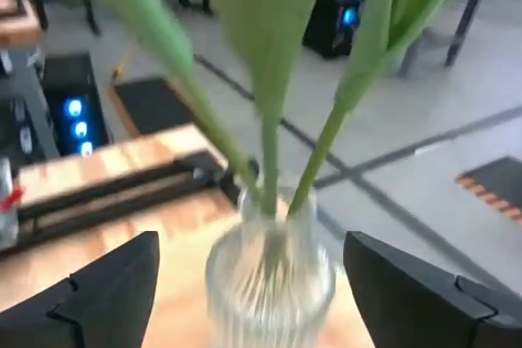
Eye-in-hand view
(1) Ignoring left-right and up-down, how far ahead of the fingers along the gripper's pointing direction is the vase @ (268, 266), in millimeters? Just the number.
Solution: 26
